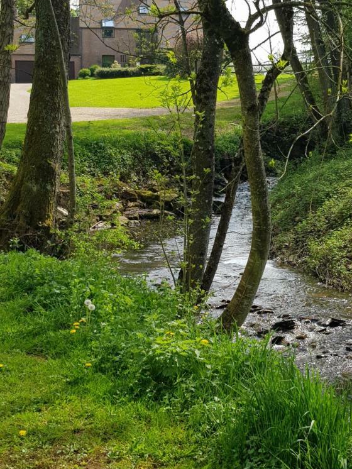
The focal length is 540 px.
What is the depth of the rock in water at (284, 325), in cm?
782.2
